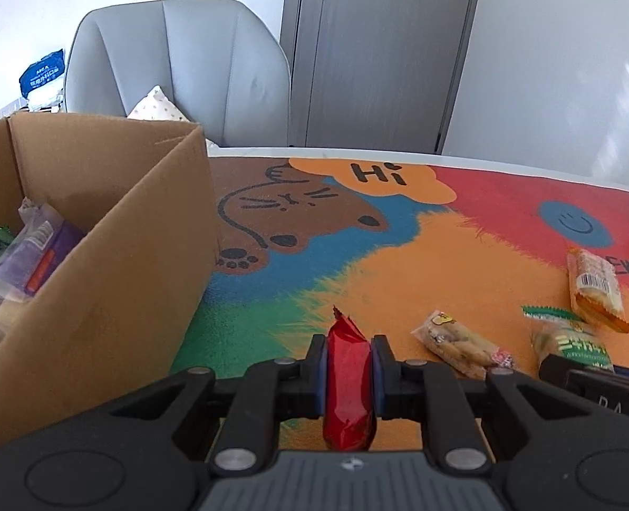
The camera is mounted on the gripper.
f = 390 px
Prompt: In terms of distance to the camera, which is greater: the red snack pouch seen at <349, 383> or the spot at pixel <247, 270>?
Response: spot at pixel <247, 270>

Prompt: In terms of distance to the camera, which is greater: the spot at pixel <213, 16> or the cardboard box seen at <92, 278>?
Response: spot at pixel <213, 16>

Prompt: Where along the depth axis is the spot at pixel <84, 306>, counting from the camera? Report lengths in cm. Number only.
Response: 10.1

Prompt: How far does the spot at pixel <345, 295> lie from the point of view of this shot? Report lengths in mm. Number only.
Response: 239

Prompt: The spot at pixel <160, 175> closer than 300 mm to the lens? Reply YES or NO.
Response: YES

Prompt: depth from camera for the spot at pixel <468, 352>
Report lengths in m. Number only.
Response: 0.185

